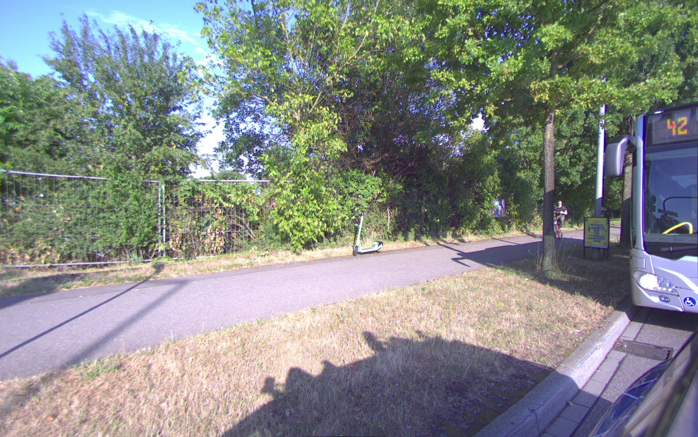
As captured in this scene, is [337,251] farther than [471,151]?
No

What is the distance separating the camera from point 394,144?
39.0ft

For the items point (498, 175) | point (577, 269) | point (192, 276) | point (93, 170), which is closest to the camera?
point (192, 276)

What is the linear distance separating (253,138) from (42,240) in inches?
228

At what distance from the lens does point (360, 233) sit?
9598 millimetres

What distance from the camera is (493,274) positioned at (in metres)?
7.54

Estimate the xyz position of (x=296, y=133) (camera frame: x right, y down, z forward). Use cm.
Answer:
(-96, -155, 725)

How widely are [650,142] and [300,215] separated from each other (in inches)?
262

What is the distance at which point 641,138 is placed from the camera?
496cm

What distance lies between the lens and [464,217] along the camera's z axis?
15311 millimetres

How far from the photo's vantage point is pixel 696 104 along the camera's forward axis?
4635 mm

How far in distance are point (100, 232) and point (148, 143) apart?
2.22 m

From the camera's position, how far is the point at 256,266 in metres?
7.60

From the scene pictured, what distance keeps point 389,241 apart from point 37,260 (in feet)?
29.0

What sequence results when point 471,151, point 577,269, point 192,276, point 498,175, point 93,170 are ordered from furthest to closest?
point 498,175
point 471,151
point 577,269
point 93,170
point 192,276

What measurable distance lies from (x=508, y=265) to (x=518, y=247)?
4.51 m

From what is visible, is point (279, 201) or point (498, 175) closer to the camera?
point (279, 201)

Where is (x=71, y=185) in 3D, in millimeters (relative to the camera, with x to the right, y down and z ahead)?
(-5901, -594, 7793)

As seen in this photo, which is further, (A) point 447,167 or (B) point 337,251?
(A) point 447,167

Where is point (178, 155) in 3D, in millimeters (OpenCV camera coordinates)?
(-3830, -1301, 8350)

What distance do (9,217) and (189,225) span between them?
3.48 m

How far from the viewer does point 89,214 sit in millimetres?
7737

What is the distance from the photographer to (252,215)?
8952mm
